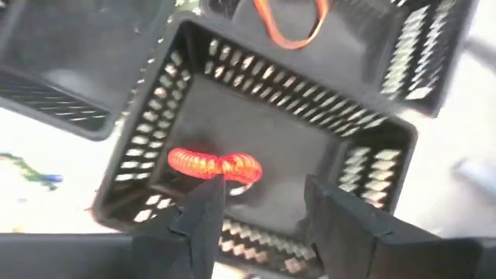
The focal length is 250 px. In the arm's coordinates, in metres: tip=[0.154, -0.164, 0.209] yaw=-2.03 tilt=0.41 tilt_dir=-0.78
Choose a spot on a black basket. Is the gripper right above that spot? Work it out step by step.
Black basket: at (226, 101)
Going straight down, the gripper lands at: (247, 169)
Gap right in the picture ≈ -0.015 m
Gap up in the picture ≈ 0.048 m
Picture right, in the arm's axes = (cos(yaw), sin(yaw)) = (cos(-2.03), sin(-2.03)) = (-0.443, -0.896)
Picture up, in the arm's axes = (-sin(yaw), cos(yaw)) = (0.896, -0.443)
Move = gap right × picture right + gap up × picture up = -0.015 × (-0.443, -0.896) + 0.048 × (0.896, -0.443) = (0.050, -0.008) m
Target = tip + move = (0.154, -0.164) + (0.050, -0.008) = (0.204, -0.172) m
Length of the move = √(0.050² + (-0.008)²) = 0.051 m
Lined up (within 0.02 m)? 0.051 ≥ 0.02, so no
